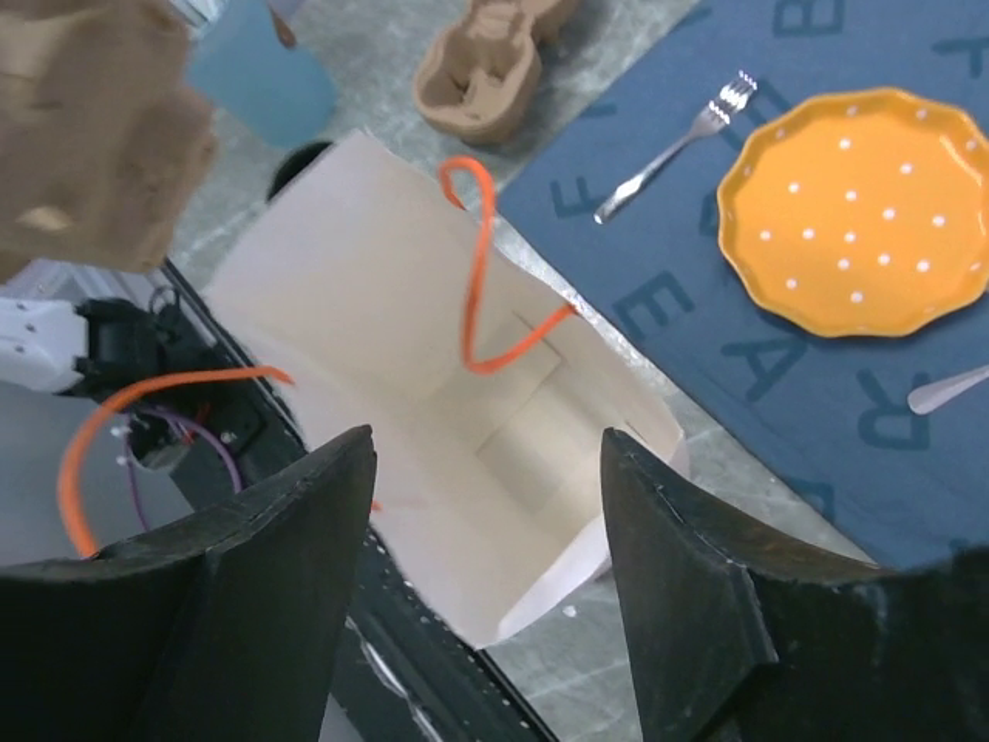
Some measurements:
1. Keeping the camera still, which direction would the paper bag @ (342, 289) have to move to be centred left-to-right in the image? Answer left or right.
Right.
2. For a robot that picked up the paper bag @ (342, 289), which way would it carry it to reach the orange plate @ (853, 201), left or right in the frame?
Right.
